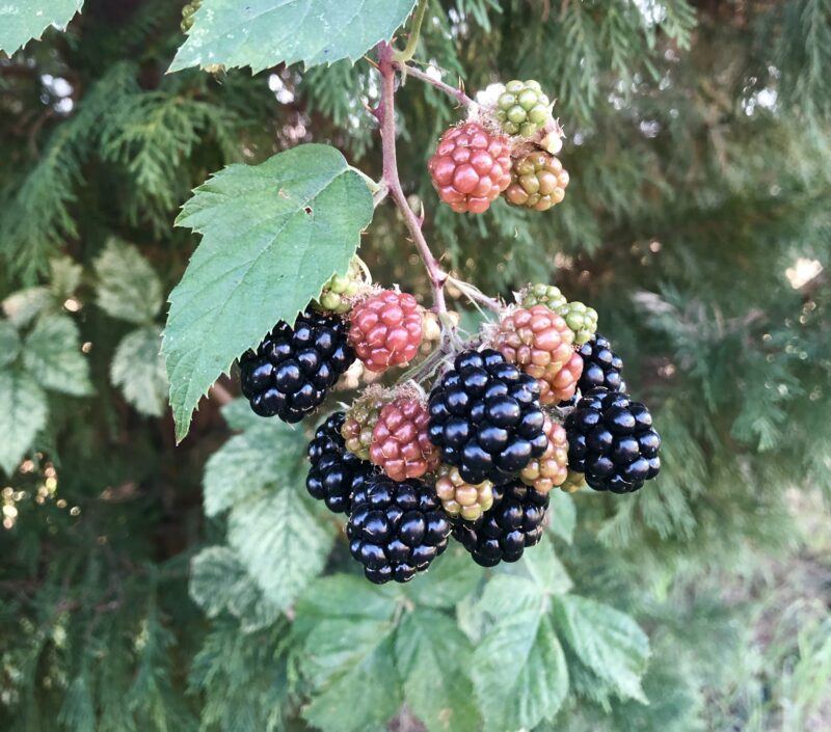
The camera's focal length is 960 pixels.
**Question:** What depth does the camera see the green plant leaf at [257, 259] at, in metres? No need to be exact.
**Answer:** Somewhere near 0.16 metres.

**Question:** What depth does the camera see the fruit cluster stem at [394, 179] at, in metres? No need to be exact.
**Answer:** Somewhere near 0.17 metres.

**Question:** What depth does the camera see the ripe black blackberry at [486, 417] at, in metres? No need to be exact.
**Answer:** Somewhere near 0.16 metres.

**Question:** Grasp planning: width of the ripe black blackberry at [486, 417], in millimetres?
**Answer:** The ripe black blackberry at [486, 417]: about 19 millimetres.

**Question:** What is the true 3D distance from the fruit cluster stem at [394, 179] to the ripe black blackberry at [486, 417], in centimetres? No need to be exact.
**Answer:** About 4 centimetres apart.

